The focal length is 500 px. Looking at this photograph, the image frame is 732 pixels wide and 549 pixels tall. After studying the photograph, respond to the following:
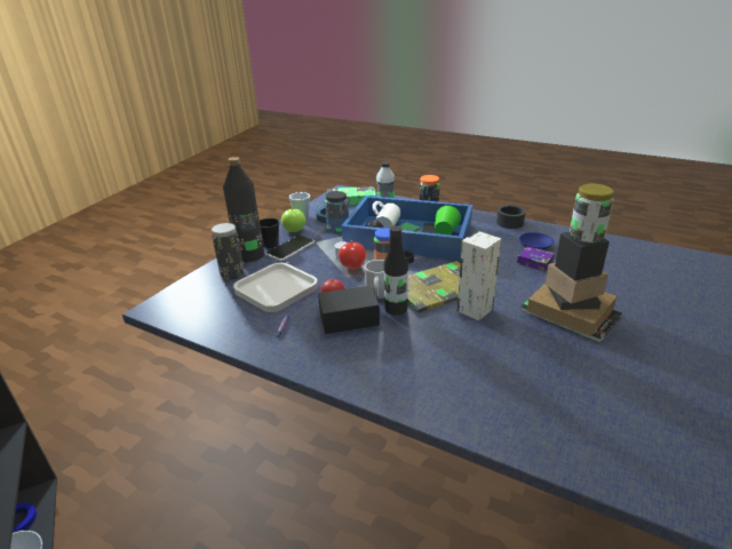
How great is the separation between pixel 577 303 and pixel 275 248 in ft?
2.987

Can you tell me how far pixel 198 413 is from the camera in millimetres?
2202

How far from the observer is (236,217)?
4.828ft

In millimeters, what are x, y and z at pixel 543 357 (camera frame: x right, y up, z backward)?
(402, -187, -1116)

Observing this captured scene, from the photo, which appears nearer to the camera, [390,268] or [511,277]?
[390,268]

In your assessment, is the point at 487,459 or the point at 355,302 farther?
the point at 355,302

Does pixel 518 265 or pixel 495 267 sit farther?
pixel 518 265

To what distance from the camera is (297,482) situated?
1881 millimetres

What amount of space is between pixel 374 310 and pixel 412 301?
0.440 feet

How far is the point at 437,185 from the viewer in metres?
1.800

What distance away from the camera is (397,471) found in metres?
1.900

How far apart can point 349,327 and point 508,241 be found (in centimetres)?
67.3

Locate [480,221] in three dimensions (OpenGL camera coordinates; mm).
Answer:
(405, 187, -1747)

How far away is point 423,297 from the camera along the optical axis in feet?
4.314

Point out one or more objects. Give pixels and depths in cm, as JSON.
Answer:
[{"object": "mug", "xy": [387, 214], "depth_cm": 165.7}, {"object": "box", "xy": [349, 309], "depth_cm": 119.8}]

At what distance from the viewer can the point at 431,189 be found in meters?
1.797

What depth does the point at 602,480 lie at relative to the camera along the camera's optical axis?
839 millimetres

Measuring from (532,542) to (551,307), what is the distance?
928mm
